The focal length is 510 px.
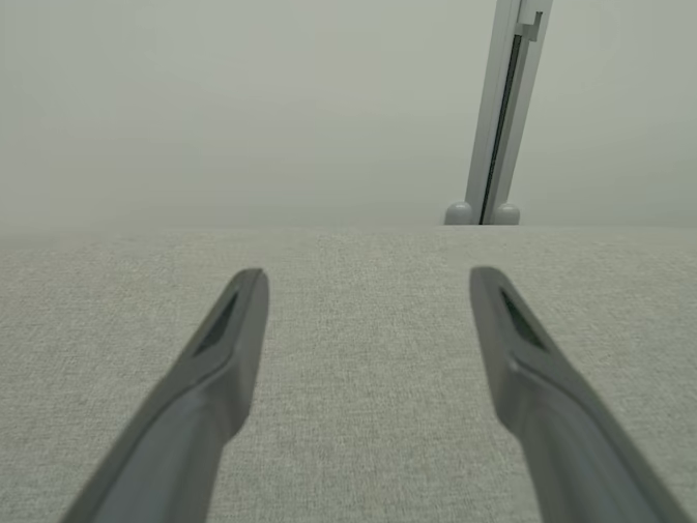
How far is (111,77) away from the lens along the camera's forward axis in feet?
2.119

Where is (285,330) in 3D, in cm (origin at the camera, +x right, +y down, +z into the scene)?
(-3.4, 3.8, 28.6)

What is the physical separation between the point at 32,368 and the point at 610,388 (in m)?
0.291

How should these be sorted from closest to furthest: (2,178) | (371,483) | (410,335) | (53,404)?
(371,483), (53,404), (410,335), (2,178)

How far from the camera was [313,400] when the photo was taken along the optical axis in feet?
0.795

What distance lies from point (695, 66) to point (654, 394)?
0.619 metres

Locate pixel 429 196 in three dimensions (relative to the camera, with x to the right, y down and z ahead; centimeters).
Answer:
(12.4, -9.9, 74.9)

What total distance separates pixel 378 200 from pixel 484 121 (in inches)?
7.40

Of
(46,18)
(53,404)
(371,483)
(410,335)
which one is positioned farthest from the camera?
(46,18)

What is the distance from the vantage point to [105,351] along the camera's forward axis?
272 mm

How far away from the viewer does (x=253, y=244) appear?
38.2 centimetres

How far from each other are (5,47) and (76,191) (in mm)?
195

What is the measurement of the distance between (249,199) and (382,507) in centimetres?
59.5

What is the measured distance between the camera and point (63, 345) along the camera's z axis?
0.277 m

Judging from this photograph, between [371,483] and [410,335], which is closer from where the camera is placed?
[371,483]

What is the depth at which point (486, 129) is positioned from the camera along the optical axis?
2.296ft

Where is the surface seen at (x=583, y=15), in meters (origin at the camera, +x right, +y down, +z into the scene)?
(0.305, -0.320, 0.618)

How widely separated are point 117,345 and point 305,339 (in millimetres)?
99

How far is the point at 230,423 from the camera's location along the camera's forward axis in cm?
8.4

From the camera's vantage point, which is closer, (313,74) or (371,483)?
(371,483)

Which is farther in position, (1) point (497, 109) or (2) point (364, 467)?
(1) point (497, 109)

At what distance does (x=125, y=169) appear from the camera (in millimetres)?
709

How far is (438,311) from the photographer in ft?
0.992
